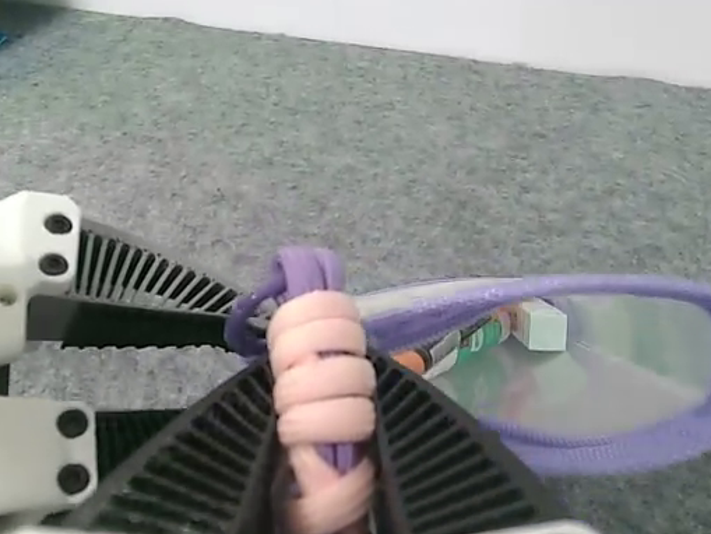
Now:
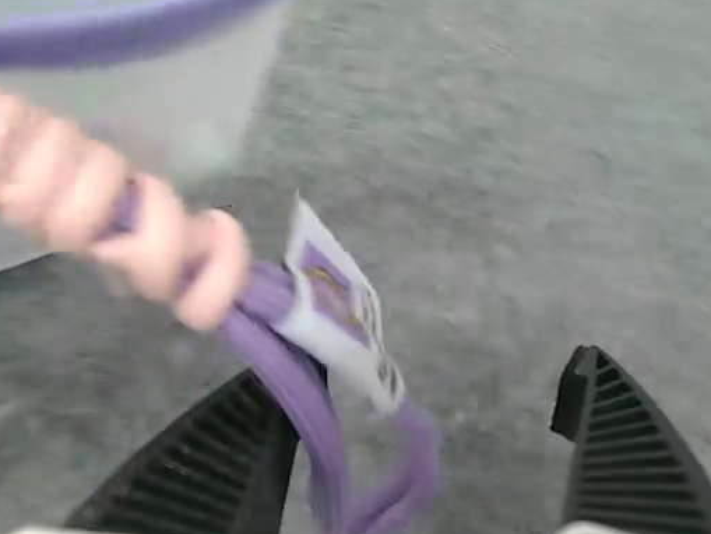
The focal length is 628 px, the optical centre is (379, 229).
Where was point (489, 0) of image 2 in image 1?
[659, 129]
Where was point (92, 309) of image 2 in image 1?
hidden
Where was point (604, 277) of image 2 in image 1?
out of view
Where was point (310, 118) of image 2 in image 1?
[486, 231]
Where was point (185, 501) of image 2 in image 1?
on the gripper
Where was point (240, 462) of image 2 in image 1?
on the gripper
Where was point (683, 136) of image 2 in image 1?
out of view
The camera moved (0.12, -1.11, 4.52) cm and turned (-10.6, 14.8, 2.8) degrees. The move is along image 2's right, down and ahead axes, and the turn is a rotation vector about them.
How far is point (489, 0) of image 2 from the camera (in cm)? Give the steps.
Same point in image 1: (659, 129)
Lens distortion: small
Without the rotation = (659, 129) rotated by (10.6, -14.8, -2.8) degrees = (482, 7)
Parallax in x = 482 − 489 = -7 px, too small to triangulate
Estimated depth ≈ 44.4 cm
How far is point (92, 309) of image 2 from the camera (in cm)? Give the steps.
Same point in image 1: hidden, so can't triangulate
Estimated depth ≈ 26.5 cm
